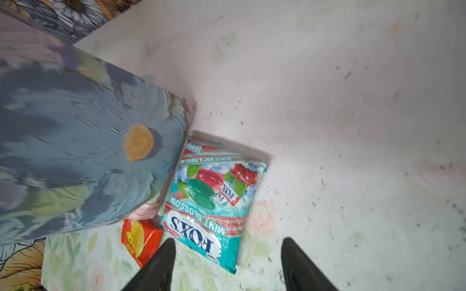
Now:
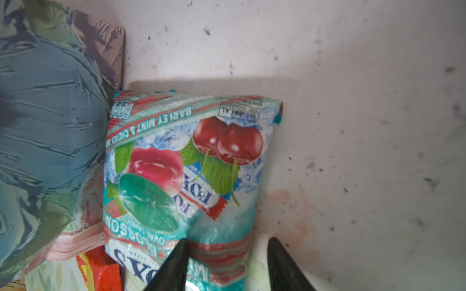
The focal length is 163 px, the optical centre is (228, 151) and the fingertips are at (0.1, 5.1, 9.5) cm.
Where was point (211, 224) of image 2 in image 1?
[231, 208]
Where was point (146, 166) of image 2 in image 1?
[206, 177]
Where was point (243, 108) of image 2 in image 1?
[253, 163]
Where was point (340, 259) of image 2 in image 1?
[282, 232]
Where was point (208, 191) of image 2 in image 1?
[233, 193]
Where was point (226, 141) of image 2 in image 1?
[244, 174]
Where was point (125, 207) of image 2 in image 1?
[188, 194]
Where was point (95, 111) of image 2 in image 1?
[178, 143]
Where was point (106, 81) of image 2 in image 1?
[184, 128]
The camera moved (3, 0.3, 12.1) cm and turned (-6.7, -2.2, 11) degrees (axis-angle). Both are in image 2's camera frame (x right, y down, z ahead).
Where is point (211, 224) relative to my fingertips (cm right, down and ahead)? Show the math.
In image 1: (231, 208)
Lens distortion: small
Without the rotation = (231, 208) rotated by (6.7, 2.2, -11) degrees = (246, 185)
Shift in y = 185 − 224 = -39 px
Pixels from centre = 185 − 151 = 34 px
Depth = (focal length × move down − pixels from centre × move ahead) / shift = (163 × 0.3 − 34 × 12.1) / (-39) = (48.9 − 411.4) / (-39) = -362.5 / (-39) = 9.3 cm
Right of the camera ≈ -1.0 cm
Down from the camera ≈ 3.9 cm
Offset = (right, down, depth) − fingertips = (-1.0, 3.9, 9.3) − (0.1, 5.1, 9.5) = (-1.1, -1.2, -0.2) cm
Is that point where the fingertips would close? maybe
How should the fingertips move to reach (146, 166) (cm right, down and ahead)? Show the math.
In image 1: (206, 177)
Lens distortion: small
Without the rotation = (206, 177) rotated by (6.7, 2.2, -11) degrees = (216, 161)
Shift in x = 216 − 146 = 70 px
Pixels from centre = 216 − 228 = -12 px
Depth = (focal length × move right − pixels from centre × move ahead) / shift = (163 × 3 − (-12) × 12.1) / 70 = (489 − (-145.2)) / 70 = 634.2 / 70 = 9.1 cm
Right of the camera = (x − centre x) × depth / focal length = (146 − 228) × 9.1 / 163 = -4.6 cm
Down from the camera = (y − centre y) × depth / focal length = (166 − 151) × 9.1 / 163 = 0.8 cm
Offset = (right, down, depth) − fingertips = (-4.6, 0.8, 9.1) − (0.1, 5.1, 9.5) = (-4.7, -4.3, -0.4) cm
Is that point where the fingertips would close? no
